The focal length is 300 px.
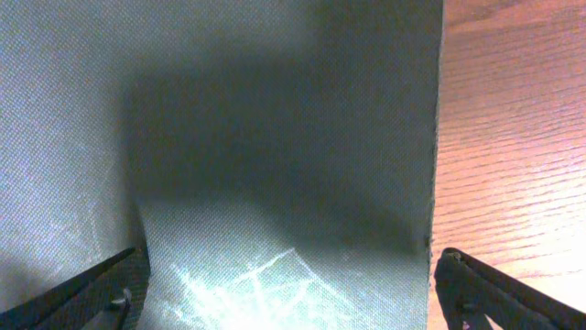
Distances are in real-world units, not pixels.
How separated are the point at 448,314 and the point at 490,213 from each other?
132mm

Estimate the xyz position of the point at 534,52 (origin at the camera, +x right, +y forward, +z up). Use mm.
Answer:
(143, 172, 65)

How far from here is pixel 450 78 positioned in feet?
0.565

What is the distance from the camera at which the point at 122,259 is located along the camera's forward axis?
8.4cm

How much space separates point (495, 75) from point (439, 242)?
4.23 inches

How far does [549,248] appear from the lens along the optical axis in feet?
0.645

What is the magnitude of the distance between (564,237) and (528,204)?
3.7 centimetres

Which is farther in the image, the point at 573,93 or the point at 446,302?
the point at 573,93

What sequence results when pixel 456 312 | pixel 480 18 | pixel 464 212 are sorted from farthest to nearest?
pixel 464 212 > pixel 480 18 > pixel 456 312

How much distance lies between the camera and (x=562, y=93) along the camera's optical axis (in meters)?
0.178

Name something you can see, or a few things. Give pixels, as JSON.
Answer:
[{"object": "box", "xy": [276, 137]}]

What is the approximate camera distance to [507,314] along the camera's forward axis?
6.4 cm

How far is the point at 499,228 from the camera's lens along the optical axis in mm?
192

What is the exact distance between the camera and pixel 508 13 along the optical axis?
6.59 inches

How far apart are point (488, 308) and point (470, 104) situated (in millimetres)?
141

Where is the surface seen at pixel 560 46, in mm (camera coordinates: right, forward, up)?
(158, 172, 68)

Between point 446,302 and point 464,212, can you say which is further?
point 464,212

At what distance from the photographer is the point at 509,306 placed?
2.52 inches
